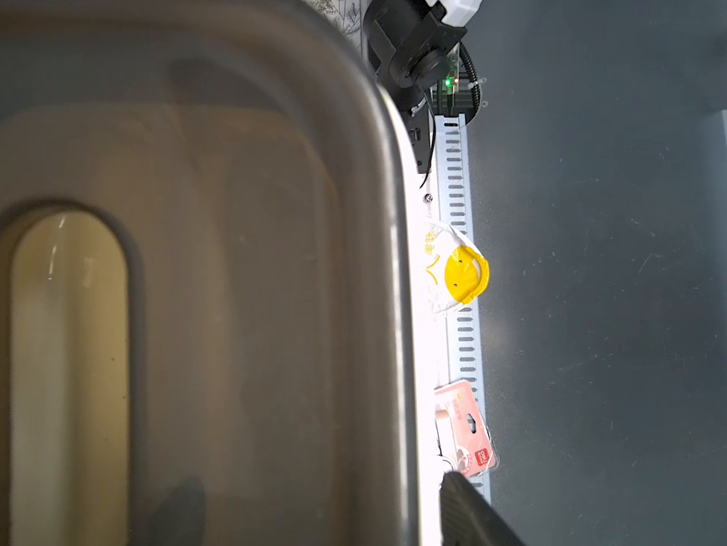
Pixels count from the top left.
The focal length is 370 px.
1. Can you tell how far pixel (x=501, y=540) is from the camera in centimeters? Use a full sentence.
Pixel (x=501, y=540) appears at a camera distance of 7.4 cm.
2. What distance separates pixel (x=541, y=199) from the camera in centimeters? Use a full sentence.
Pixel (x=541, y=199) is at a depth of 49.6 cm.
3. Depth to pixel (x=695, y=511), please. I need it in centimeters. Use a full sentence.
Pixel (x=695, y=511) appears at a camera distance of 47.5 cm.
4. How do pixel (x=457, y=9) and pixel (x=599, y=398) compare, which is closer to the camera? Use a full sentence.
Of pixel (x=457, y=9) and pixel (x=599, y=398), nearest the camera position is pixel (x=457, y=9).
